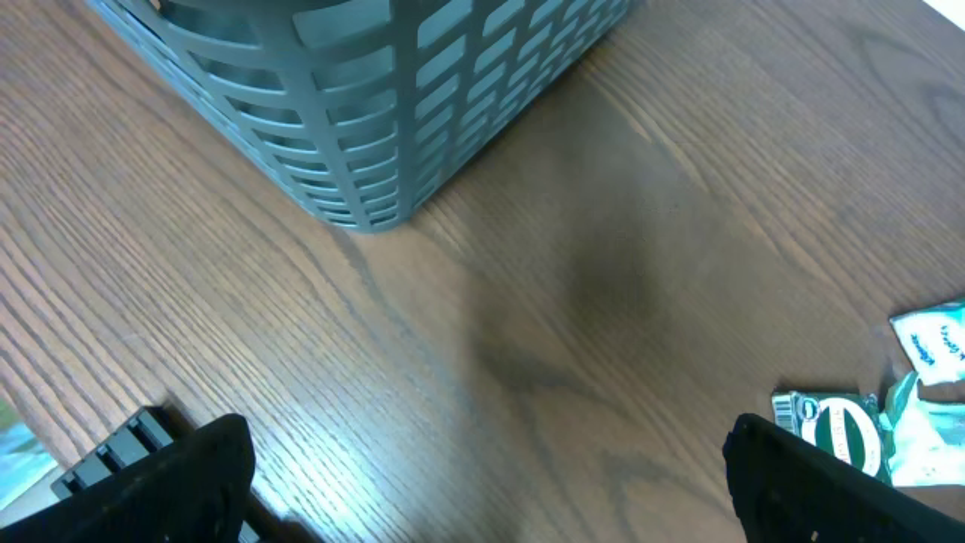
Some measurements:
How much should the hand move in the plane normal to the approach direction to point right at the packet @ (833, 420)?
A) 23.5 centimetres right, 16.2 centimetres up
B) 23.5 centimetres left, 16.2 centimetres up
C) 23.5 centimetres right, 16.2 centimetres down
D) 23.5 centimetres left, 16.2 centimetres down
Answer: C) 23.5 centimetres right, 16.2 centimetres down
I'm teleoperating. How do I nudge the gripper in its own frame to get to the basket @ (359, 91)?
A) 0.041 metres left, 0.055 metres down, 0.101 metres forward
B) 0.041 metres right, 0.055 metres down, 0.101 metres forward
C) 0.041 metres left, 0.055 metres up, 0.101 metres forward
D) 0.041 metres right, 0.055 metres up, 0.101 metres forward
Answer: C) 0.041 metres left, 0.055 metres up, 0.101 metres forward
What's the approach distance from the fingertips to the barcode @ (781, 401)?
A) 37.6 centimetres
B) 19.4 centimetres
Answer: B) 19.4 centimetres
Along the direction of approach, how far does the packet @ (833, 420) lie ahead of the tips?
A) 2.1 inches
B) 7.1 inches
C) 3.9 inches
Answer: B) 7.1 inches
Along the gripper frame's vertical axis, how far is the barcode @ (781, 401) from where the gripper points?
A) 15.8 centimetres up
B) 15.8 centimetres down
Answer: B) 15.8 centimetres down
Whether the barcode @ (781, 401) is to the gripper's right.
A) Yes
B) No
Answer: A) Yes
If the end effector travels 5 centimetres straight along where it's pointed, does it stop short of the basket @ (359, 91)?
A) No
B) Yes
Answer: B) Yes
